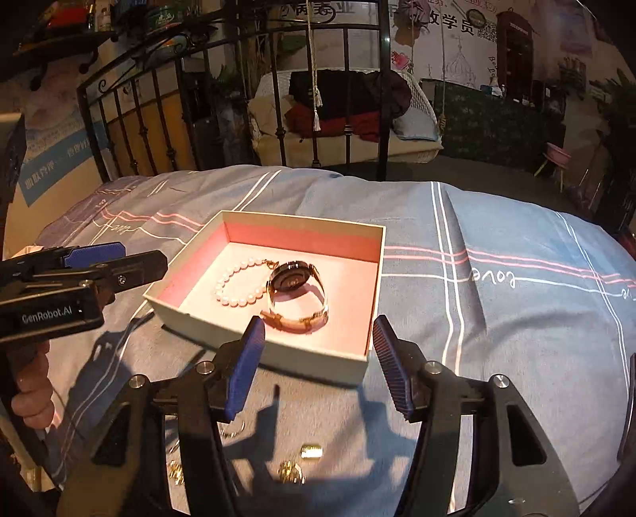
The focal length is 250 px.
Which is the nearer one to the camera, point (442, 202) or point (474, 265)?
point (474, 265)

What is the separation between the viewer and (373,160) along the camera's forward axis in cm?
121.4

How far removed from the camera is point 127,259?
10.4 cm

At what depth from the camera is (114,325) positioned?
19.8 centimetres

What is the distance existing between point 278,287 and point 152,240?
0.791ft

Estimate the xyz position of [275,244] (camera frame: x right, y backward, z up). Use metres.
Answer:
(-0.050, -0.295, 0.015)

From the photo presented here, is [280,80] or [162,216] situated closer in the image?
[162,216]

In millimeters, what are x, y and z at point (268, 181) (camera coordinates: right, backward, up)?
(-86, -413, 134)

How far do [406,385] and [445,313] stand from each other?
168 mm

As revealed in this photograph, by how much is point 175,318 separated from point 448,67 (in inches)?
112.72

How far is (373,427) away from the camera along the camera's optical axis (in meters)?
0.135

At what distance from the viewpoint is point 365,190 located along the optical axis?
393mm

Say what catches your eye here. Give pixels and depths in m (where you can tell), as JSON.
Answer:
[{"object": "pearl bracelet", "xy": [238, 283]}, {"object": "gold watch", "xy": [295, 293], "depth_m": 0.243}]

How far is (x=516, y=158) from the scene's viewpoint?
175.2cm

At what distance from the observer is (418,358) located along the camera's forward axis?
3.14 inches

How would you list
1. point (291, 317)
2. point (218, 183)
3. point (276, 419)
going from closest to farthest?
point (276, 419) < point (291, 317) < point (218, 183)

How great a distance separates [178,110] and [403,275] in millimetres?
912

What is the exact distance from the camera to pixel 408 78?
1341 millimetres
